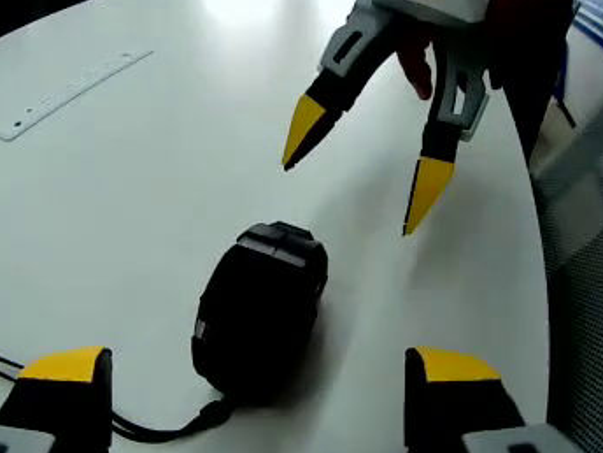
Question: Please tell me whether the point at 321,313 or the point at 169,27 is farther from the camera.
Answer: The point at 169,27

Question: How far is the point at 493,206 from me, looking through this camera in millimeters?
Answer: Approx. 310 millimeters

Question: What's the camera depth reading for the point at 533,264 in millimeters?
Answer: Approx. 264 millimeters

Question: For this image, determine the depth of the point at 223,197. Measure in millimeters.
Answer: Approx. 292 millimeters

Question: I'd like to know which is nearer the camera: the point at 570,185 or the point at 337,253.
Answer: The point at 337,253

Question: Distance of the point at 337,253 relative to the point at 321,313 in millimeters?
Answer: Approx. 51 millimeters

